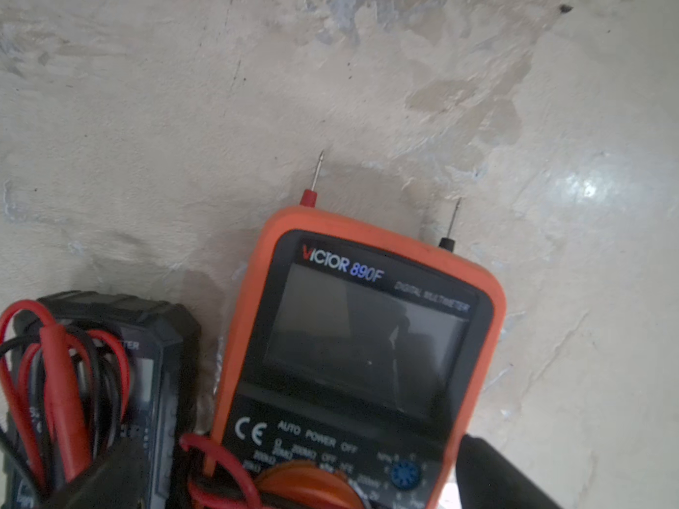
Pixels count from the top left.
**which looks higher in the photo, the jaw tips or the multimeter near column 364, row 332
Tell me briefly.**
The multimeter near column 364, row 332 is higher in the photo.

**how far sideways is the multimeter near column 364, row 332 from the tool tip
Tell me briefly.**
1.9 centimetres to the right, more or less.

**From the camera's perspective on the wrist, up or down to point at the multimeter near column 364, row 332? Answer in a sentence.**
Nudge it up.

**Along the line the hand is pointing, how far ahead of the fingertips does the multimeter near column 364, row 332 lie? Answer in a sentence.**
That'd be 2.0 centimetres.

